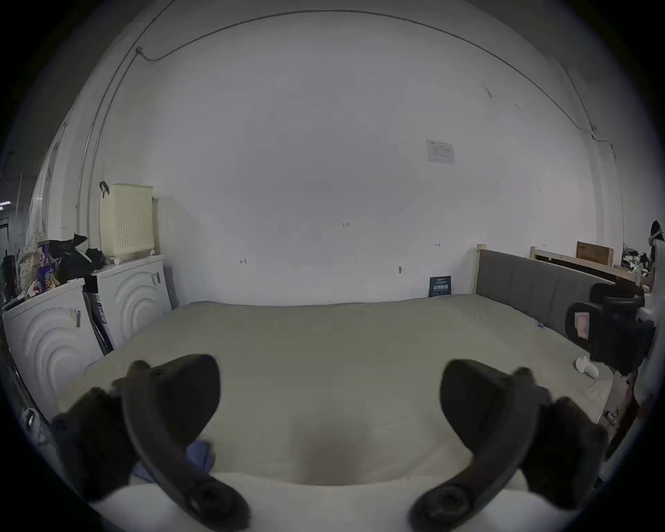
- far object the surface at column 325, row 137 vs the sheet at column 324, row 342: the surface at column 325, row 137
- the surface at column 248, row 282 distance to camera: 117.0 cm
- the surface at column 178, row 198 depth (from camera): 104.8 cm
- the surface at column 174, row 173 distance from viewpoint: 100.6 cm
